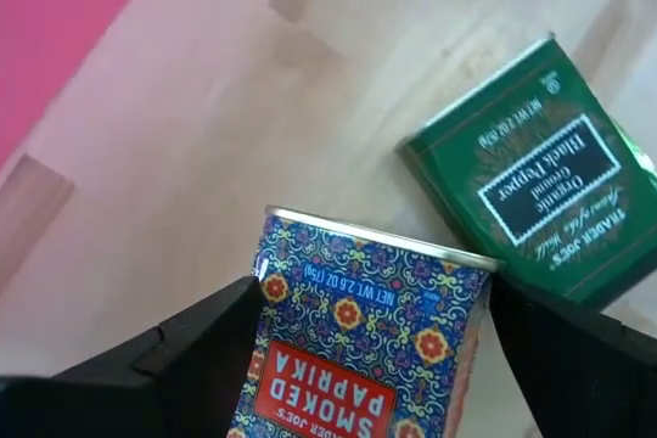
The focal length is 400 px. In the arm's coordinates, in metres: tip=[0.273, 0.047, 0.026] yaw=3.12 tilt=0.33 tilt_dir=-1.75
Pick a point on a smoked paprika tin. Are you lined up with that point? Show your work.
Smoked paprika tin: pixel (376, 296)
Spot straight below the gripper: (376, 291)
Error right in the image ≈ -0.002 m
Error up in the image ≈ 0.001 m
Image right, in the arm's axes = (cos(yaw), sin(yaw)) = (cos(3.12), sin(3.12)) = (-1.000, 0.022)
Image up, in the arm's axes = (-sin(yaw), cos(yaw)) = (-0.022, -1.000)
Move = error right · image right + error up · image up = -0.002 · (-1.000, 0.022) + 0.001 · (-0.022, -1.000) = (0.002, -0.001) m
New position = tip + move = (0.273, 0.047) + (0.002, -0.001) = (0.275, 0.046) m
Length of the move = √(0.002² + (-0.001)²) = 0.002 m
Lined up (within 0.02 m)? 0.002 < 0.02, so yes
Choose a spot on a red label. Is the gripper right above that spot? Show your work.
Red label: pixel (316, 399)
Spot straight below the gripper: (376, 291)
Error right in the image ≈ -0.016 m
Error up in the image ≈ -0.026 m
Image right, in the arm's axes = (cos(yaw), sin(yaw)) = (cos(3.12), sin(3.12)) = (-1.000, 0.022)
Image up, in the arm's axes = (-sin(yaw), cos(yaw)) = (-0.022, -1.000)
Move = error right · image right + error up · image up = -0.016 · (-1.000, 0.022) + (-0.026) · (-0.022, -1.000) = (0.017, 0.026) m
New position = tip + move = (0.273, 0.047) + (0.017, 0.026) = (0.290, 0.073) m
Length of the move = √(0.017² + 0.026²) = 0.031 m
Lined up (within 0.02 m)? 0.031 ≥ 0.02, so no
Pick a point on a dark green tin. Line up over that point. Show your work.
Dark green tin: pixel (529, 174)
Spot straight below the gripper: (376, 291)
Error right in the image ≈ 0.049 m
Error up in the image ≈ 0.033 m
Image right, in the arm's axes = (cos(yaw), sin(yaw)) = (cos(3.12), sin(3.12)) = (-1.000, 0.022)
Image up, in the arm's axes = (-sin(yaw), cos(yaw)) = (-0.022, -1.000)
Move = error right · image right + error up · image up = 0.049 · (-1.000, 0.022) + 0.033 · (-0.022, -1.000) = (-0.050, -0.032) m
New position = tip + move = (0.273, 0.047) + (-0.050, -0.032) = (0.223, 0.015) m
Length of the move = √((-0.050)² + (-0.032)²) = 0.059 m
Already lined up (within 0.02 m)? 0.059 ≥ 0.02, so no
